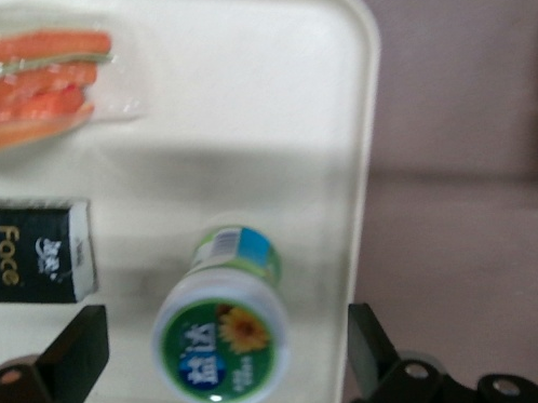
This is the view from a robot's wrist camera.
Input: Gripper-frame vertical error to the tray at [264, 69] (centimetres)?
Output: 9.5 up
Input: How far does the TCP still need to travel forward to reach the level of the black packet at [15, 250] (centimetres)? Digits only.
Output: 5.8
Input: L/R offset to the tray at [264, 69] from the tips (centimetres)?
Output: 1.3 right
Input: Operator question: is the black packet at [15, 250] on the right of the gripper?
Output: no
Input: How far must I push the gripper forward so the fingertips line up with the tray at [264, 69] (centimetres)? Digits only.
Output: 8.1
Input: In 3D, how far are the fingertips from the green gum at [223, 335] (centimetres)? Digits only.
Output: 1.3
